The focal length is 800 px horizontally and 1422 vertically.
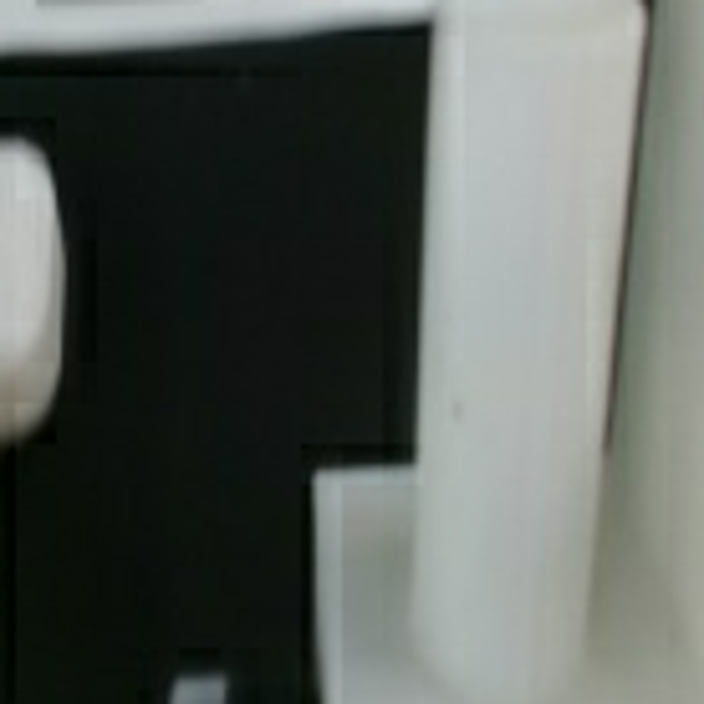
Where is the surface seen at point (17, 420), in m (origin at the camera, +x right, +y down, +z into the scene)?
(-0.068, 0.008, 0.162)

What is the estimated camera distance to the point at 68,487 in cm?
16.9

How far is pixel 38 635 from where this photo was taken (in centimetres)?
15.6

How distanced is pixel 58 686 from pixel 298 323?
0.226ft

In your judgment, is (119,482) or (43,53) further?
(43,53)

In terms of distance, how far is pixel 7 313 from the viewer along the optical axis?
0.160 metres

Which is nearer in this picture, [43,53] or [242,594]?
[242,594]

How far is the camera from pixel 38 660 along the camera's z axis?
0.507ft

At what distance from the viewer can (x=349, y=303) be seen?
192mm

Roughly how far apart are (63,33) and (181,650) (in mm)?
114

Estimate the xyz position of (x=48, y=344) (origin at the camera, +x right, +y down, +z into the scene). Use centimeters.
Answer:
(-6.2, -0.1, 16.3)

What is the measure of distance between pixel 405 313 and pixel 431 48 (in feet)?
0.185

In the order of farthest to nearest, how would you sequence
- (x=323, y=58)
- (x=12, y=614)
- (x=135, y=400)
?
(x=323, y=58), (x=135, y=400), (x=12, y=614)

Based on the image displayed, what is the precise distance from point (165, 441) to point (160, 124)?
0.189ft

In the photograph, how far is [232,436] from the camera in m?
0.176

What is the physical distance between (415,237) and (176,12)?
0.080 meters

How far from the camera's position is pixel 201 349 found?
0.603 feet

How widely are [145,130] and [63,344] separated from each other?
1.69 inches

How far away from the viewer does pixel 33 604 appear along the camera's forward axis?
159mm

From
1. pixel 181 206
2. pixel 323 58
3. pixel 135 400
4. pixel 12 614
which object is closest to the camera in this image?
pixel 12 614

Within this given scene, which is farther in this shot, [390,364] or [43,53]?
[43,53]

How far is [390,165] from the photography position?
21.0 cm

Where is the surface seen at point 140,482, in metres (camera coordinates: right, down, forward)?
(-0.045, 0.016, 0.170)
